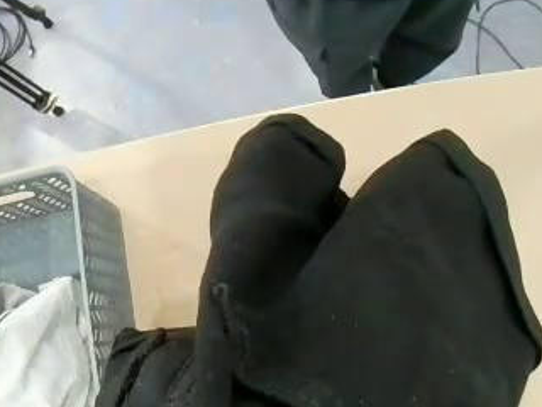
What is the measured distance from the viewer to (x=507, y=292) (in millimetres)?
276

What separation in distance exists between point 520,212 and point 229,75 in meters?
1.14

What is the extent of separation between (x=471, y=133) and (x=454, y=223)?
0.38m

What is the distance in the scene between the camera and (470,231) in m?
0.27

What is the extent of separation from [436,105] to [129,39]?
4.133ft

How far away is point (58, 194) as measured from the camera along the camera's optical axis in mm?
605

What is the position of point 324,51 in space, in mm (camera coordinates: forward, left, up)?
(888, -81, 225)

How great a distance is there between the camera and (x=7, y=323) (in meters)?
0.51

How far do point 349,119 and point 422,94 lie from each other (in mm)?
83

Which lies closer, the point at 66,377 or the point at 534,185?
the point at 66,377

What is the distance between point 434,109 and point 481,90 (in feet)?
0.19

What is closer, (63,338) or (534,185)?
(63,338)

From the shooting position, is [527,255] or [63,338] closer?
[63,338]

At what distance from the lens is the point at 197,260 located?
63.8 centimetres

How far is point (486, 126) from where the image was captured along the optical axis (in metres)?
0.61

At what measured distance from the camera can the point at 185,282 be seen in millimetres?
635

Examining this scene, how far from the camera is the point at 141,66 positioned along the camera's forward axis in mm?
1664

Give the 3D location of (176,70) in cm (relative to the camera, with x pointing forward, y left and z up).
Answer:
(164.5, 25.2, 36.9)

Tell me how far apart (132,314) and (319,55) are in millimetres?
494

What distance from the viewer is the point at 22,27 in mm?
1759

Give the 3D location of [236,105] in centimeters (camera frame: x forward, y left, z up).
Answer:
(159.7, 8.8, 25.7)
